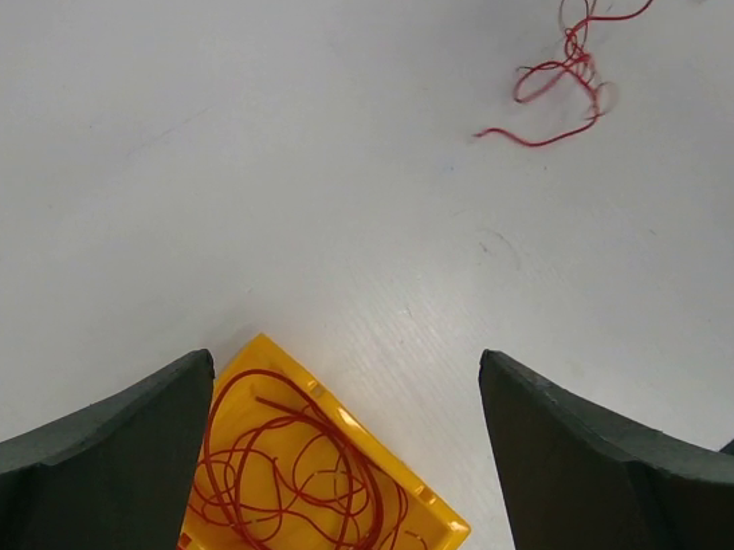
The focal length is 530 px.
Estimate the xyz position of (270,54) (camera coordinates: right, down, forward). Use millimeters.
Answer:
(-77, -174, 422)

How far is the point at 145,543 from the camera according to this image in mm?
99

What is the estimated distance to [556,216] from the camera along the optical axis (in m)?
0.426

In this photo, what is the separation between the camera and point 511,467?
12.2 cm

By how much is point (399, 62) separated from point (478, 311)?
0.688ft

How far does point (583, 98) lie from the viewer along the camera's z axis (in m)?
0.446

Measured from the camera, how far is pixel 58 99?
1.301ft

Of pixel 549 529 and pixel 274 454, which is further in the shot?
pixel 274 454

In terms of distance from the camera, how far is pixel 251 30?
42.3 cm

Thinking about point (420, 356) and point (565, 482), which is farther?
point (420, 356)

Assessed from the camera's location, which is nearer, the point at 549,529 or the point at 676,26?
the point at 549,529

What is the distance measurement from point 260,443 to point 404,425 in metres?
0.105

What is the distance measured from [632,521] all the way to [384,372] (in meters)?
0.323

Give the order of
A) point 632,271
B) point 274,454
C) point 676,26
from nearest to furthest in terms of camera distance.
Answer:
point 274,454, point 632,271, point 676,26

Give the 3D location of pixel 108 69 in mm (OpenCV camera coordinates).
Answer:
(-200, -159, 405)

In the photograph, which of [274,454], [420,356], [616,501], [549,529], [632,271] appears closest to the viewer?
[616,501]

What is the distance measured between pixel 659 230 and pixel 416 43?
24.9 cm

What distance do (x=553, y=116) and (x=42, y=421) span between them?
0.454 m

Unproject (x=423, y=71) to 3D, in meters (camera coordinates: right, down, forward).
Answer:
(0.045, -0.163, 0.434)

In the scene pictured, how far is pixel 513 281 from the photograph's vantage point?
1.354 ft

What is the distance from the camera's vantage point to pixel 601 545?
0.078 meters

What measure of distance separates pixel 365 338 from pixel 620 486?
0.322m

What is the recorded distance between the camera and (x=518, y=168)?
0.429 meters
